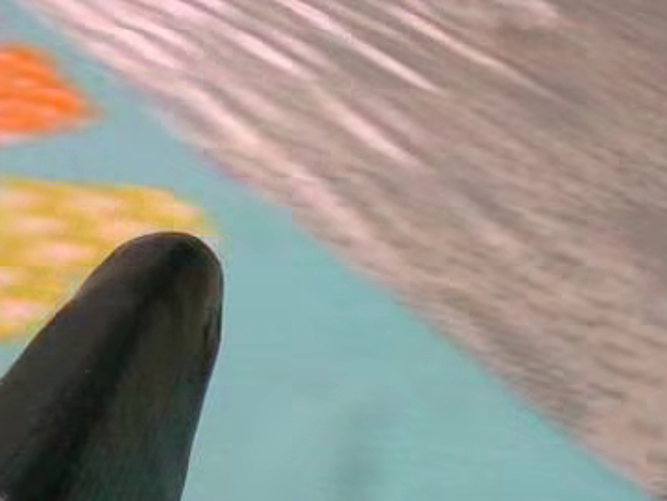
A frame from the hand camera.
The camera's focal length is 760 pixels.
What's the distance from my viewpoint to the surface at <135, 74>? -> 20.4 inches
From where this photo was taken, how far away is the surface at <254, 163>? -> 17.0 inches
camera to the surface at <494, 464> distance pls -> 10.1 inches
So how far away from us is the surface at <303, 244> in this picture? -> 14.5 inches
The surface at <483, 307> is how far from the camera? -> 13.2 inches
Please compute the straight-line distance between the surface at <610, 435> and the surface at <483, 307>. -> 3.2 inches
